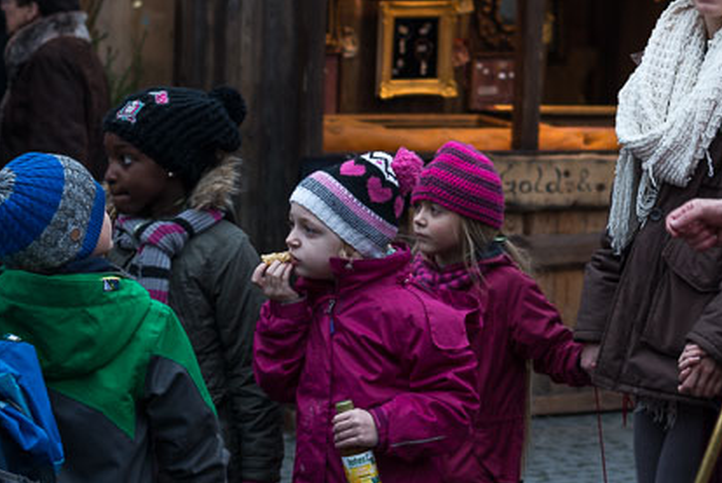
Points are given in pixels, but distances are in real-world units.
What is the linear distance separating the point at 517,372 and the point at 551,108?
5103mm

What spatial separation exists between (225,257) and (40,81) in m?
2.93

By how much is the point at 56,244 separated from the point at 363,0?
5746 millimetres

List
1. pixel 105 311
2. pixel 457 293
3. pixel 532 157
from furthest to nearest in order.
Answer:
pixel 532 157
pixel 457 293
pixel 105 311

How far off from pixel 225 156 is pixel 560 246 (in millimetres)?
4301

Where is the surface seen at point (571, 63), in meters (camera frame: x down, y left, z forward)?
(-0.88, -1.04, 10.24)

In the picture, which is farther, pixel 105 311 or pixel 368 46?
pixel 368 46

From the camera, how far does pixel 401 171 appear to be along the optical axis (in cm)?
460

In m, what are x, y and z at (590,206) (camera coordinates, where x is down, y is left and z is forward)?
(-0.15, -1.01, 9.12)

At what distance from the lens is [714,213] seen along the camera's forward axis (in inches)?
167

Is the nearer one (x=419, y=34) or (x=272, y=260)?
(x=272, y=260)

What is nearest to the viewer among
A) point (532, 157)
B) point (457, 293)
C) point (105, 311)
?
point (105, 311)

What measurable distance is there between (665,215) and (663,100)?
0.27m

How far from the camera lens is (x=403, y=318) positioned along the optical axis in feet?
13.9

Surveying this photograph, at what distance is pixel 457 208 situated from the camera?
4.65 metres

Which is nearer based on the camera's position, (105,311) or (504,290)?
(105,311)

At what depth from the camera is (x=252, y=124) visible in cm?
886

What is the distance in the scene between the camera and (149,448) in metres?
4.15

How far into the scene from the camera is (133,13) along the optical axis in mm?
9366

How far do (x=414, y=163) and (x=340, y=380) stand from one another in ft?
2.14

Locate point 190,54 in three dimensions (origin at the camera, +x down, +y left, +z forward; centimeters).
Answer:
(-82, 75, 926)

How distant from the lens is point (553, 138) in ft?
31.1

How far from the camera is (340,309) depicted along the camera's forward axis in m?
4.31
